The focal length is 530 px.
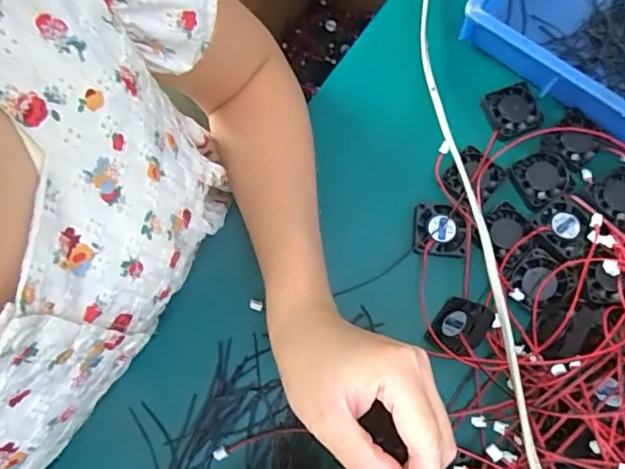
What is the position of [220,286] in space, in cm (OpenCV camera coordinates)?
(-6.9, 3.9, 39.8)

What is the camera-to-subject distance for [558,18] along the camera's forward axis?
45.7cm

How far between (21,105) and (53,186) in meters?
0.04

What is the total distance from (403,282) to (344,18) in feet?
3.04

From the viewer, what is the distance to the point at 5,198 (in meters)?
0.22

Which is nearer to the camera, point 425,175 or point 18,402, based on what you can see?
point 18,402

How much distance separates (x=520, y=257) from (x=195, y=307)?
245 mm

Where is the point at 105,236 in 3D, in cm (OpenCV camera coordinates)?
(-10.0, 0.1, 25.8)

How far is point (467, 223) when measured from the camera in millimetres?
408

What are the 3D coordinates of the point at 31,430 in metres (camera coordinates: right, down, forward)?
(-0.142, 0.099, 0.270)

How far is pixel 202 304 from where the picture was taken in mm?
397

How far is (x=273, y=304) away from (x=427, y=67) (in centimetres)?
24.3

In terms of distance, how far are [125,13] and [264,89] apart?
0.463ft

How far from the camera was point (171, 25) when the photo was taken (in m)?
0.26

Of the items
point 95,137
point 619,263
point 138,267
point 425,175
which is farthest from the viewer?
point 425,175

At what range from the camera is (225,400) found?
38.2 centimetres

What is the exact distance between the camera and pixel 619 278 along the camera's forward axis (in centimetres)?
37.2

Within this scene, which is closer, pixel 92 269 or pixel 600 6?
pixel 92 269

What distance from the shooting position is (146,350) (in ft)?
1.28

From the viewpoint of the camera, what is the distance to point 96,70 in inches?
9.11

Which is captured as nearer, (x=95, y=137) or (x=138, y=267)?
(x=95, y=137)

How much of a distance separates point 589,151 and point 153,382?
0.38 meters

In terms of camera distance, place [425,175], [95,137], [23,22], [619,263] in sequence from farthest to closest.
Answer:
1. [425,175]
2. [619,263]
3. [95,137]
4. [23,22]
